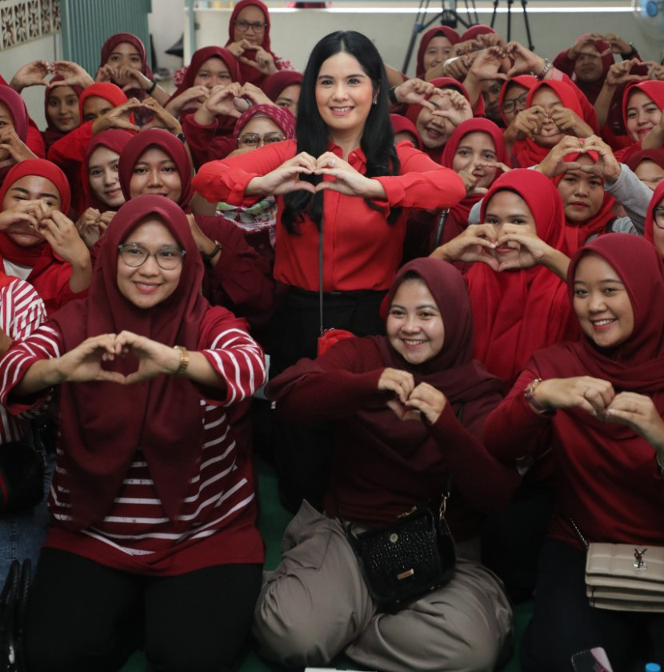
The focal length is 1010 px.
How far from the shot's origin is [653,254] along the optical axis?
8.99 feet

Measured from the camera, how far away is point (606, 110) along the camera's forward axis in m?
5.33

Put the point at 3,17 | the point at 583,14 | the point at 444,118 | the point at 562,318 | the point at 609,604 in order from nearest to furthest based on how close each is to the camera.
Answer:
the point at 609,604 < the point at 562,318 < the point at 444,118 < the point at 3,17 < the point at 583,14

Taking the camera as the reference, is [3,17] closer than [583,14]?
Yes

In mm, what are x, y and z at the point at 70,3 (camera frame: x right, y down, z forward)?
(-1964, -2492, 7598)

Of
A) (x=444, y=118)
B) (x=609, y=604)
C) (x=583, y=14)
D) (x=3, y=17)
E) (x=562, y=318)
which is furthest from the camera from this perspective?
(x=583, y=14)

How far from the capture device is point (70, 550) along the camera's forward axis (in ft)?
9.15

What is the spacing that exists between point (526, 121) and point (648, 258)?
165 centimetres

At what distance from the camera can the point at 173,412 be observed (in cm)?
274

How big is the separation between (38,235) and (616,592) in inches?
84.8

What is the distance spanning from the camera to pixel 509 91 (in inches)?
195

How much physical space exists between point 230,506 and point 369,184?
1050 mm

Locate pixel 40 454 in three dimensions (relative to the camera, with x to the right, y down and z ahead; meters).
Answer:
(-0.88, 0.36, 3.05)

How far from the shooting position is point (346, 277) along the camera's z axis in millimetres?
3307

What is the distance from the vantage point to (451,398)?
285cm

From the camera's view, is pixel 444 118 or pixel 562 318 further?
pixel 444 118

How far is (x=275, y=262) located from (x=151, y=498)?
1057mm

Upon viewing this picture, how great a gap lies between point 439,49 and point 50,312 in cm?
380

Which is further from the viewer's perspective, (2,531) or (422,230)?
(422,230)

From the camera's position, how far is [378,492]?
2904 mm

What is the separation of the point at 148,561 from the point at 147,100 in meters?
2.37

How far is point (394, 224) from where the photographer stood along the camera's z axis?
3.30m

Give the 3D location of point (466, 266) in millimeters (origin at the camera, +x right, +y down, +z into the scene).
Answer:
(457, -239, 3453)
